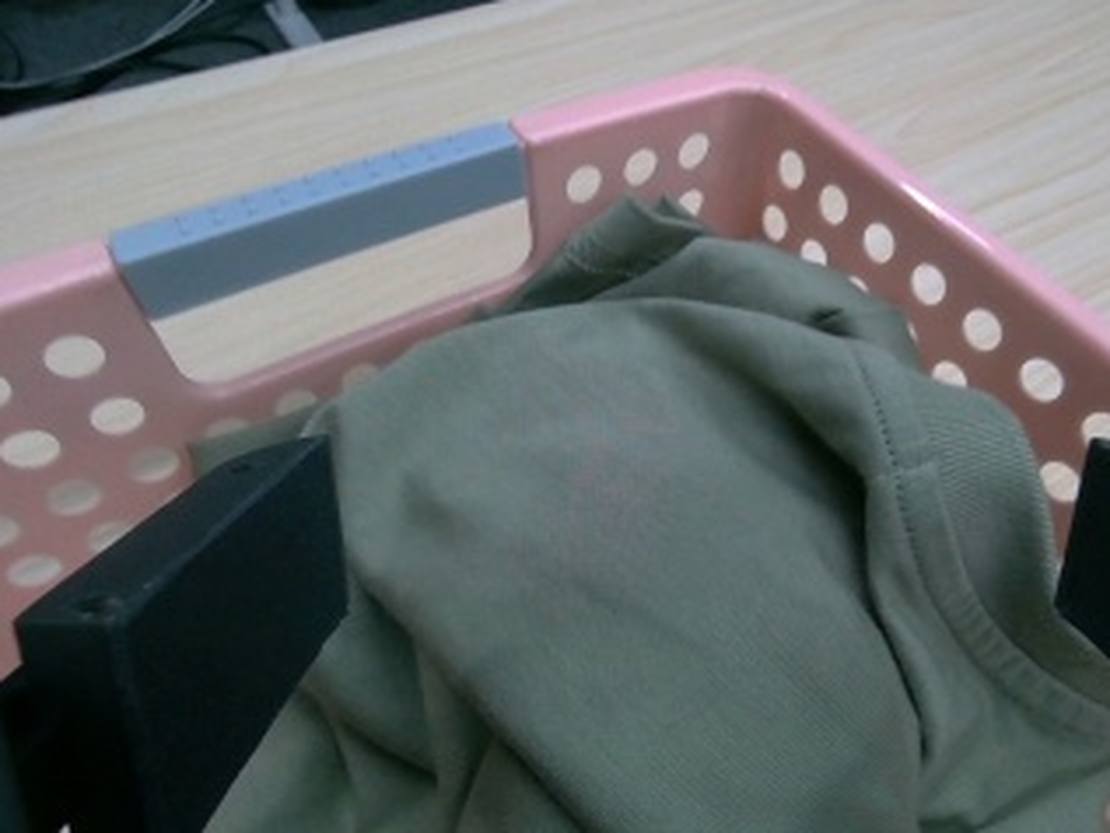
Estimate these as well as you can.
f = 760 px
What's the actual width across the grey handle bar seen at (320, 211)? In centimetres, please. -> 1.6 centimetres.
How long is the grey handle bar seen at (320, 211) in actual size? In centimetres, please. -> 7.7 centimetres.
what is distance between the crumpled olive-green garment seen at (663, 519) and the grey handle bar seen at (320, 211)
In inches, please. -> 3.4 inches.
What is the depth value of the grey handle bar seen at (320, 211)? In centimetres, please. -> 14.4 centimetres.
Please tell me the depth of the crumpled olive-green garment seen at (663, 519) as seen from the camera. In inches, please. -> 5.3 inches.
